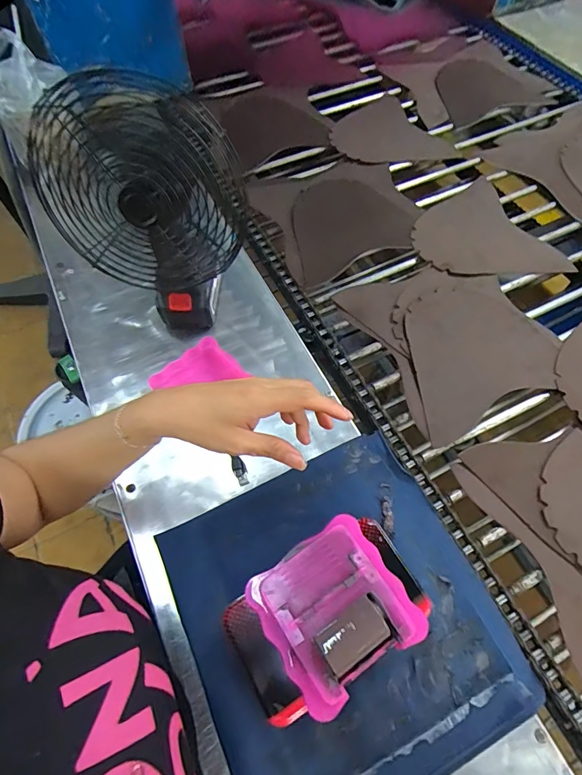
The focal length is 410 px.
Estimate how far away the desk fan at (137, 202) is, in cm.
49.4
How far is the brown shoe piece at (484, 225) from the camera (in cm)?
72.0
